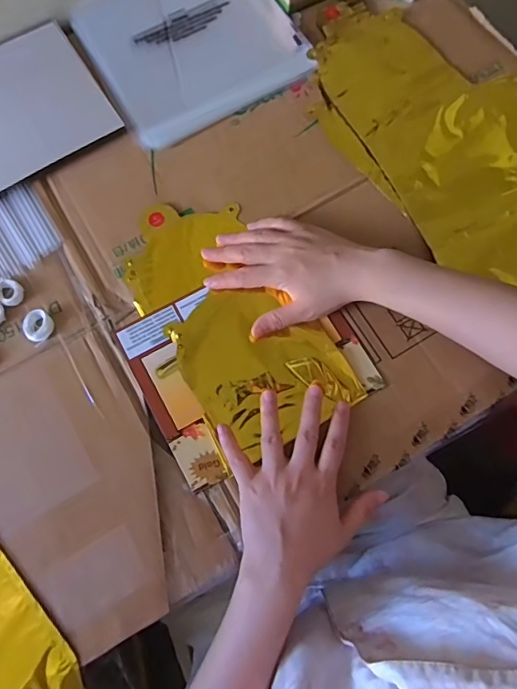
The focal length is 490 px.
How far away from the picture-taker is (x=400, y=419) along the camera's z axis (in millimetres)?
440

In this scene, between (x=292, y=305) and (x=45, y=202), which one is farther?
(x=45, y=202)

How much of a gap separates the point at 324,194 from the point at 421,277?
14.4 cm

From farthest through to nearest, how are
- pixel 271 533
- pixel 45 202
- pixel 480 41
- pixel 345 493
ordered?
pixel 480 41, pixel 45 202, pixel 345 493, pixel 271 533

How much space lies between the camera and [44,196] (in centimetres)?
49.7

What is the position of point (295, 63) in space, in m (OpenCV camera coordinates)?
(0.040, -0.305, 0.534)

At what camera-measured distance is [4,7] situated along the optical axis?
0.57 metres

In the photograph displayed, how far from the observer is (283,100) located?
0.53 meters

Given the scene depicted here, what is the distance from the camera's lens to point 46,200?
49.6 centimetres

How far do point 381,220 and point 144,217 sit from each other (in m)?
0.23

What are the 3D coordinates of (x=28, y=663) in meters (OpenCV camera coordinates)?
(-0.181, 0.251, 0.388)

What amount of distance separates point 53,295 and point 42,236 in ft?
0.21

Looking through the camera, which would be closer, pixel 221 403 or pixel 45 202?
pixel 221 403

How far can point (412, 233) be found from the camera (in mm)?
476

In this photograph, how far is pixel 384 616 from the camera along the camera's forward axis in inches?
14.44

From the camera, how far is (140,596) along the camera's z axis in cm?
40.5

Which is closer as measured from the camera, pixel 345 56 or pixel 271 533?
pixel 271 533

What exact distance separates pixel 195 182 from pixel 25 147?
18.0 centimetres

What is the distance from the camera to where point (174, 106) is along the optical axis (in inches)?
20.56

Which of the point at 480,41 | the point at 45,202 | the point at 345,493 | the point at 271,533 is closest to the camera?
the point at 271,533

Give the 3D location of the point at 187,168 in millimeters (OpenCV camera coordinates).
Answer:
(-73, -182, 509)

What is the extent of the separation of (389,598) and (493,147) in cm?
43.6

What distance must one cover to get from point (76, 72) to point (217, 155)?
0.594ft
